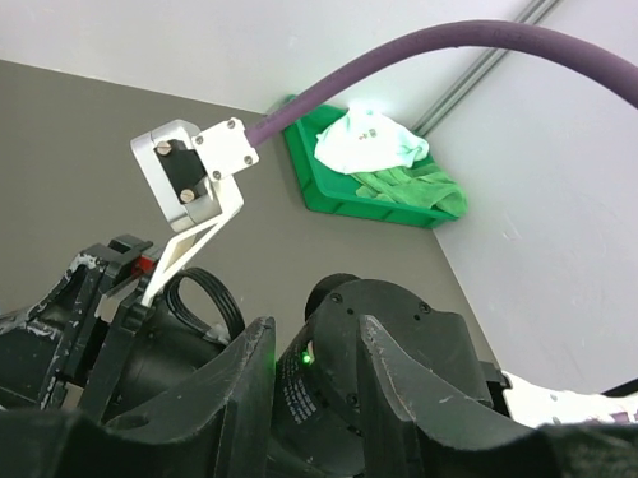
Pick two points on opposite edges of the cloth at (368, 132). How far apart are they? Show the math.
Physical size: about 12.7 cm
Edges: (366, 111), (373, 170)
Apparent size = sqrt((373 - 366)^2 + (170 - 111)^2) = 59 px
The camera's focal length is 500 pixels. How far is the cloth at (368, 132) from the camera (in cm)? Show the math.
Distance from the camera = focal length * physical size / apparent size = 500 * 12.7 / 59 = 107.6 cm
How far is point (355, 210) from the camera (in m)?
0.937
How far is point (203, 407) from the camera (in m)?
0.080
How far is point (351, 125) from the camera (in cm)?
104.1
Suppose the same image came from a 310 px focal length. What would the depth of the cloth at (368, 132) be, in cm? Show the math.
Distance from the camera = focal length * physical size / apparent size = 310 * 12.7 / 59 = 66.7 cm
